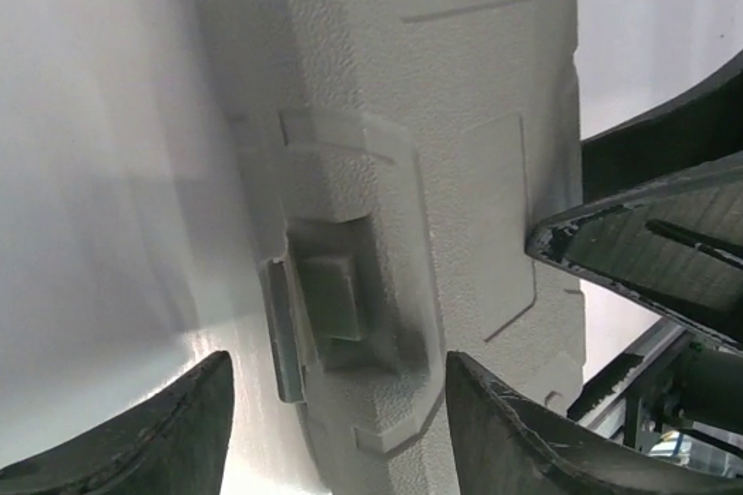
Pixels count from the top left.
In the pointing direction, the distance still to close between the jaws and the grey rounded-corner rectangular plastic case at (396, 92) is 36 millimeters.
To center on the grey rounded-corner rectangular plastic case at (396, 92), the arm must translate right.
